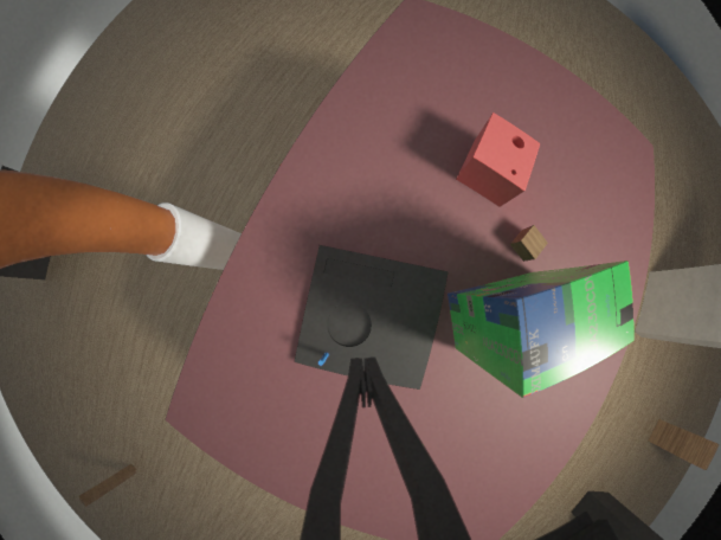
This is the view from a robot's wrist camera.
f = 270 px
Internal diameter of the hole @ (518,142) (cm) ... 1.8
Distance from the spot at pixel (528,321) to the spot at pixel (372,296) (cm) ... 19.2
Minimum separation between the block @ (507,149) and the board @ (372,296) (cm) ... 11.4
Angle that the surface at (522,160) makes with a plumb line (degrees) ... 90
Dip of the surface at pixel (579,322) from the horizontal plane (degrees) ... 0
